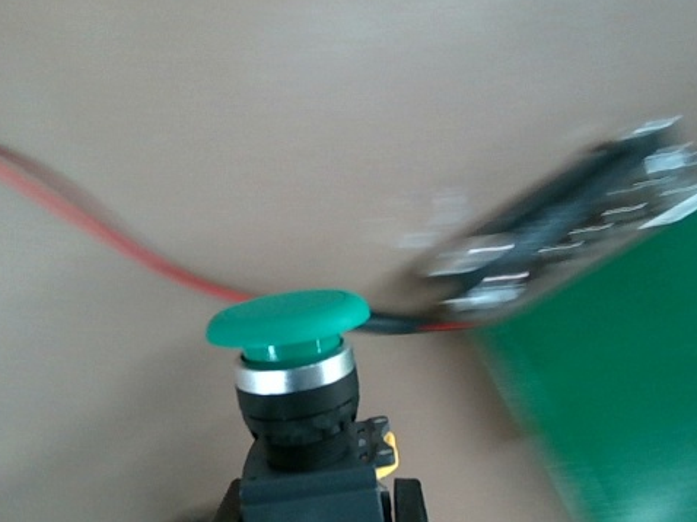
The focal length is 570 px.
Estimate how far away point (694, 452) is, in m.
0.246
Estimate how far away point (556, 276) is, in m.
0.220
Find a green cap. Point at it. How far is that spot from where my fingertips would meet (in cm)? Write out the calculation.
Where the fingertips would meet: pixel (326, 510), depth ~ 16.4 cm
Green cap: pixel (286, 321), depth ~ 13.2 cm
Ahead = object depth - fingertip depth = 13.2 - 16.4 = -3.2 cm
Right of the fingertips ~ -0.7 cm
Down from the fingertips ~ -5.6 cm
Distance = sqrt(ahead**2 + right**2 + down**2) = sqrt((-3.2)**2 + (-0.7)**2 + (-5.6)**2) = 6.5 cm
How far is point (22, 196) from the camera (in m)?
0.245
